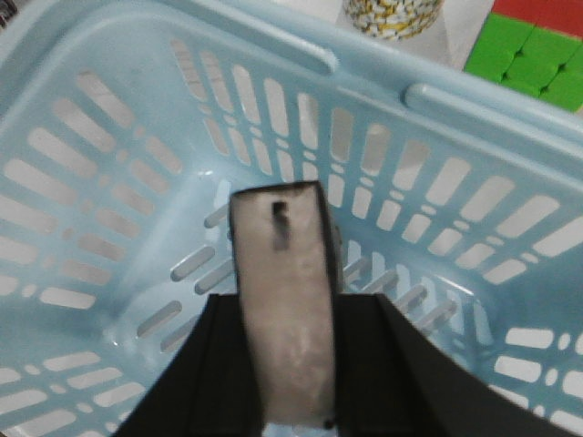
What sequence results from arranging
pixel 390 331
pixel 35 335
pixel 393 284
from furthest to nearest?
pixel 393 284 → pixel 35 335 → pixel 390 331

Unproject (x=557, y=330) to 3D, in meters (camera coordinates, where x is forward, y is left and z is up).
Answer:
(0.236, -0.140, -0.064)

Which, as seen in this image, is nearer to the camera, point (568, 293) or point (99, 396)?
point (568, 293)

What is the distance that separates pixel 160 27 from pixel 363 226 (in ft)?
0.618

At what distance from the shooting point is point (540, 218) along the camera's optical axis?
0.205m

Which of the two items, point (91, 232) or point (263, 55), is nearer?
point (263, 55)

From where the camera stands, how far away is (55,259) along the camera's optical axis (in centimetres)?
26.8

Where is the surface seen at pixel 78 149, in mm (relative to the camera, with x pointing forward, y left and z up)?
(246, 114, 32)

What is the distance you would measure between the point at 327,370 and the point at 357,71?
13.8 cm

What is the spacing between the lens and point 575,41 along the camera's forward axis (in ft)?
0.917

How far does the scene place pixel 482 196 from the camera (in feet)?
0.715

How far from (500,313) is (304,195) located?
26.5 centimetres

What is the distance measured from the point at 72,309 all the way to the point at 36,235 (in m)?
0.071

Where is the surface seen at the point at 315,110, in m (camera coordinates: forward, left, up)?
(0.222, -0.013, 0.048)

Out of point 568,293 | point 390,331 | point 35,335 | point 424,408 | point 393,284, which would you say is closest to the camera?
point 424,408

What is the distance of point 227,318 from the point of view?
101 mm

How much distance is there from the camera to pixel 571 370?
8.25 inches

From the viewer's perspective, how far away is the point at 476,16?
0.392 meters

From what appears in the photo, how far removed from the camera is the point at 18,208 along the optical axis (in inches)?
8.93

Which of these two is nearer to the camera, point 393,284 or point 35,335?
point 35,335

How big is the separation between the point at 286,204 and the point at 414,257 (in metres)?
0.253

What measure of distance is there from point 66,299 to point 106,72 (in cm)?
14.8

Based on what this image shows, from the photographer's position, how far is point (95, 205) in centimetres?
27.9
